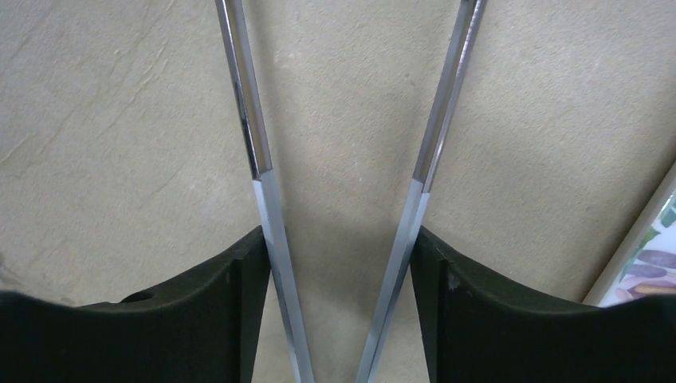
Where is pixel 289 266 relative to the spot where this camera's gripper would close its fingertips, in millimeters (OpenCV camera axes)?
(-23, 16, 4)

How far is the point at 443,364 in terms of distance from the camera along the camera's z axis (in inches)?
3.93

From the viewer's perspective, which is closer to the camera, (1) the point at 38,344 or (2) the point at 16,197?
(1) the point at 38,344

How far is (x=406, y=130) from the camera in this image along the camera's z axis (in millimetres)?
141

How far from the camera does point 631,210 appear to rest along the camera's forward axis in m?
0.145

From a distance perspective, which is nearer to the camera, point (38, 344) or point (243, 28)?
point (38, 344)

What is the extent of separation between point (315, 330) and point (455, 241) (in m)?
0.078

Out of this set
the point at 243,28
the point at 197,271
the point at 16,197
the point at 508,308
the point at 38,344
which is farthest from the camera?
the point at 16,197

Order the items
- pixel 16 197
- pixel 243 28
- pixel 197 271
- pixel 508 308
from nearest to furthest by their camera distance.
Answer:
pixel 508 308 → pixel 197 271 → pixel 243 28 → pixel 16 197

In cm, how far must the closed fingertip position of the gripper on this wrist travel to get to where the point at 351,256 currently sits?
1.3

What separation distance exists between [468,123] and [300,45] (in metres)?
0.074

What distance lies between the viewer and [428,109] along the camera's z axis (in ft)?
0.454

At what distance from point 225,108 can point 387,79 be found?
6.6cm

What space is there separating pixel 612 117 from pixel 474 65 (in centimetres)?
6.0

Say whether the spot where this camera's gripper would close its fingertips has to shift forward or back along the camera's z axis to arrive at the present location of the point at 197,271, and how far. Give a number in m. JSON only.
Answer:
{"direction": "back", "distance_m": 0.055}

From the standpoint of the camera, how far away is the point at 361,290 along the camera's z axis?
0.159 meters

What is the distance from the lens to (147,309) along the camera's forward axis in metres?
0.058

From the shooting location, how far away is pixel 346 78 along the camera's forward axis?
13.7 centimetres

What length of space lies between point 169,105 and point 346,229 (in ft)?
0.297

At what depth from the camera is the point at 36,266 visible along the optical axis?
0.530ft

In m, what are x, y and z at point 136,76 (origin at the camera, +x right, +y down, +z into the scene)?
(-0.085, -0.049, 0.139)

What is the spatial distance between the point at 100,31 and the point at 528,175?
183 millimetres

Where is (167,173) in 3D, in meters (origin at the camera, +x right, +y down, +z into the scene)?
(-0.077, -0.010, 0.148)

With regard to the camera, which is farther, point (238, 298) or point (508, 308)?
point (238, 298)

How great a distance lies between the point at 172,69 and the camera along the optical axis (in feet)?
0.453

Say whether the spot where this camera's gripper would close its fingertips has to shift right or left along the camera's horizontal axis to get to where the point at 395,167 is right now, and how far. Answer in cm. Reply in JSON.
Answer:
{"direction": "right", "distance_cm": 2.3}

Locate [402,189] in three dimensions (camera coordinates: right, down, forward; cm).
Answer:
(2.5, -0.3, 14.6)
